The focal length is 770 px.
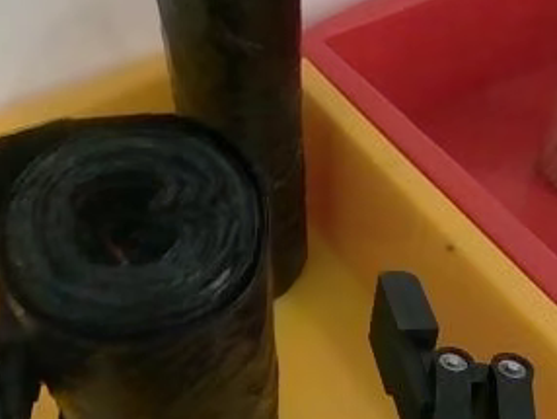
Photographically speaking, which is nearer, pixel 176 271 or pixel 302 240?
pixel 176 271

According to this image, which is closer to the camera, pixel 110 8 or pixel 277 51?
pixel 277 51

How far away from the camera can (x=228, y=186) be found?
0.122 m

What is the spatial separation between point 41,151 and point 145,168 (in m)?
0.020

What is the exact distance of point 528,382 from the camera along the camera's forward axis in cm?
15.1

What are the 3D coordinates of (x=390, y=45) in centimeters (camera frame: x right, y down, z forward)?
(4.6, -6.9, 33.3)

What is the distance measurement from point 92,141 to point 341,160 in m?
0.160

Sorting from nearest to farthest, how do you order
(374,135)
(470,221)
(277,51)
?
(277,51) → (470,221) → (374,135)

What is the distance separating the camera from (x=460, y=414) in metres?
0.146

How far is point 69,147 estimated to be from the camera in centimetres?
12.9

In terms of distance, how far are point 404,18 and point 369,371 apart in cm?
14.6

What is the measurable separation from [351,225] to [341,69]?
5.9 cm

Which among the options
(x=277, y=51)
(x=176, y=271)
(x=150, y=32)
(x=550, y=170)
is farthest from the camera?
(x=550, y=170)

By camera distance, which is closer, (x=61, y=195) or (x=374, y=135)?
(x=61, y=195)

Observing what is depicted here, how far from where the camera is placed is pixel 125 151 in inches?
5.05

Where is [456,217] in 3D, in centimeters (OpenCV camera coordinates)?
(5.4, 0.3, 24.4)

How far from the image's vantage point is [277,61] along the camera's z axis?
22.2 cm

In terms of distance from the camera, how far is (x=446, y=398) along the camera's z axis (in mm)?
148

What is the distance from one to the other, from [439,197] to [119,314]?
0.160m

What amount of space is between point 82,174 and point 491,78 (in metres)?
0.294

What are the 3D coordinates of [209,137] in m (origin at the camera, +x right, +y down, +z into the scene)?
(-0.012, -0.012, 0.131)

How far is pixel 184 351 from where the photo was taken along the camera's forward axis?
111 millimetres

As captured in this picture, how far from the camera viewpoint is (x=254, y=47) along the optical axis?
0.702ft
